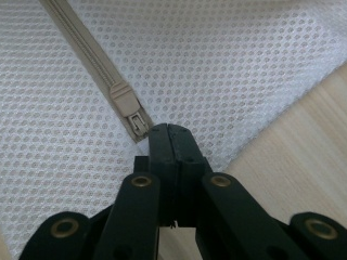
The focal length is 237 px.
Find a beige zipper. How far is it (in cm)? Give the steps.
Position in the image: (85, 51)
Endpoints: (89, 71), (108, 59)
Span in pixels = sqrt((108 - 89)^2 + (71 - 59)^2) = 22 px
Physical span ≈ 1.2 cm
Distance = focal length * physical span / span in pixels = 237 * 1.2 / 22 = 12.9 cm
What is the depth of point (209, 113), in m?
0.105
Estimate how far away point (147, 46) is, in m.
0.125
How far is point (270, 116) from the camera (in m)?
0.117
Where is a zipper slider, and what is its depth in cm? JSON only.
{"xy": [127, 102], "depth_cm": 10.6}
